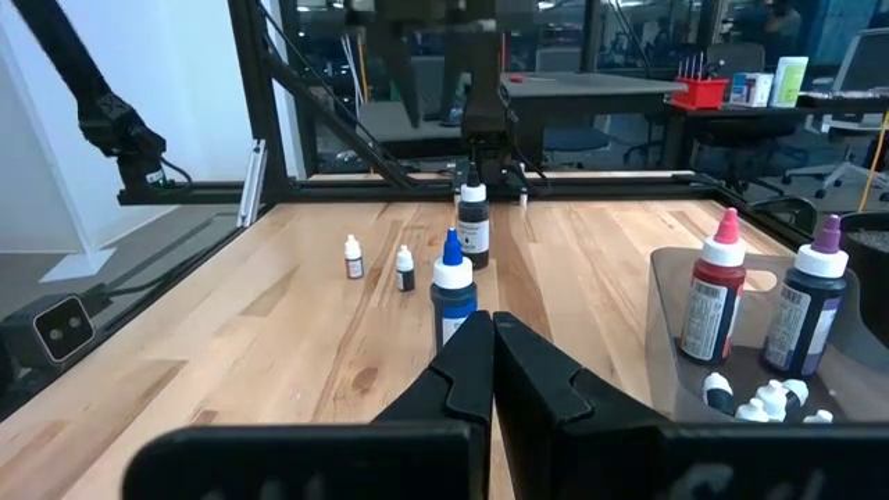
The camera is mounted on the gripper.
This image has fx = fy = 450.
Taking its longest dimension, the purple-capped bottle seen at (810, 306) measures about 0.120 meters.
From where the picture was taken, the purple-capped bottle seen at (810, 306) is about 0.309 meters away.
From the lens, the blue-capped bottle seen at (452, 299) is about 0.315 meters away.
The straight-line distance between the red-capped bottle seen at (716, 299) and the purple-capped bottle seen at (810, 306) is 0.057 meters.
